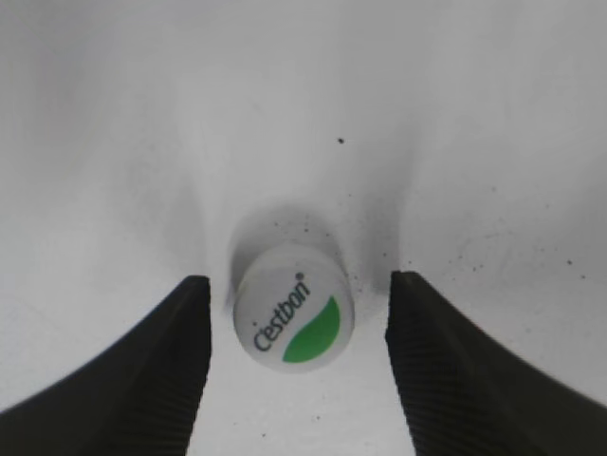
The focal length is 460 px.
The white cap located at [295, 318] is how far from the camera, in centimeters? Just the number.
11.2
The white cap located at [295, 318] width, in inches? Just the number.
1.1
